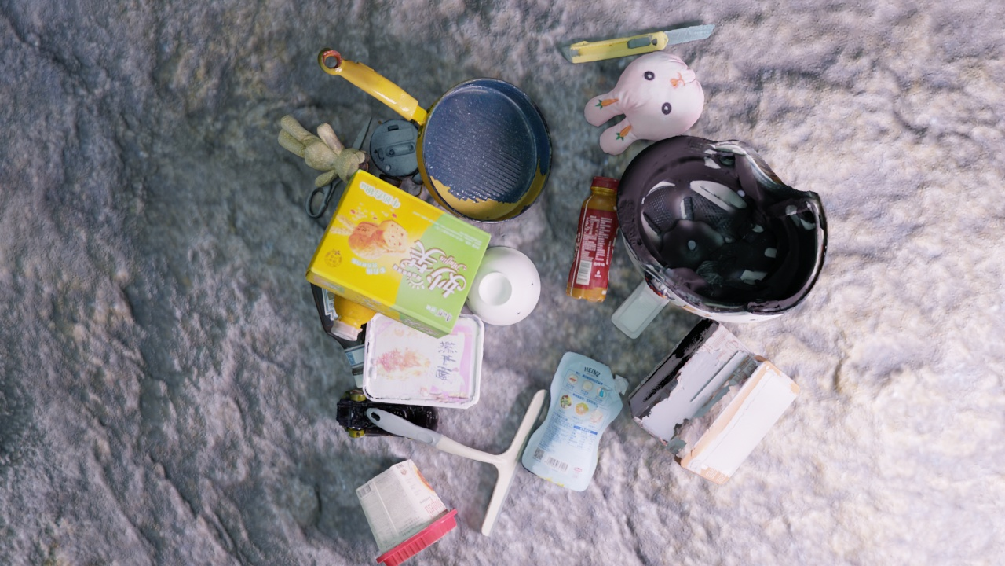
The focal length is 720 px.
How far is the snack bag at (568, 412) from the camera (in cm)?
106.1
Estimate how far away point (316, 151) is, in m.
1.030
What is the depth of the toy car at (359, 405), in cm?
109.2
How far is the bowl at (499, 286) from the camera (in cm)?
104.7
